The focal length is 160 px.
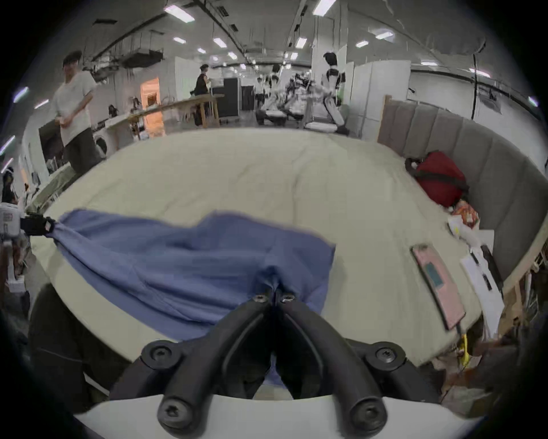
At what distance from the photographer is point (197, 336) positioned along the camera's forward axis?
0.11 m

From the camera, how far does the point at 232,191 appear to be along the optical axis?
1.071ft

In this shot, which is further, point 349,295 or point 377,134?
point 377,134

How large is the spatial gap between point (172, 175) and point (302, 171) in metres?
0.36

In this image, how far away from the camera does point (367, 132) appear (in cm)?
243.3

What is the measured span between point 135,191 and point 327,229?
47.9 centimetres

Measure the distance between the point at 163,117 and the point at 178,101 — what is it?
5.86m

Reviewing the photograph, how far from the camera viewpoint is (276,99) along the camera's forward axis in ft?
9.79

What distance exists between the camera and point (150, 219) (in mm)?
242

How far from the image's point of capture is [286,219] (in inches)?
10.61

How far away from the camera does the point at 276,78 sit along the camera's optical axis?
2555 millimetres

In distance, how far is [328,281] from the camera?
18.6 cm

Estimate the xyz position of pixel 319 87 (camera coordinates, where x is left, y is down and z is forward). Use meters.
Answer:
(-0.608, -1.769, 1.635)

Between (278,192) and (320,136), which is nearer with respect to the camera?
(278,192)

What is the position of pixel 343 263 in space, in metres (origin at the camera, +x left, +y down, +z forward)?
(-0.097, 0.060, 0.207)

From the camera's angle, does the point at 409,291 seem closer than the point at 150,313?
No

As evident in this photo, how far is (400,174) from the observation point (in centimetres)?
48.2

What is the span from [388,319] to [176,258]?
276mm

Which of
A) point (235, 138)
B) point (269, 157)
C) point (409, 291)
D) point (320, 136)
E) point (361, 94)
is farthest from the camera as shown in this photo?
point (361, 94)

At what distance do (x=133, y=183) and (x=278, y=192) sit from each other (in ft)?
1.46

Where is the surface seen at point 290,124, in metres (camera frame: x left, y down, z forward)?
(-0.414, -2.362, 3.574)

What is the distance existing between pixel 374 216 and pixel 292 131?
0.81m

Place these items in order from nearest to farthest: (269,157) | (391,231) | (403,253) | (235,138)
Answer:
(403,253), (391,231), (269,157), (235,138)
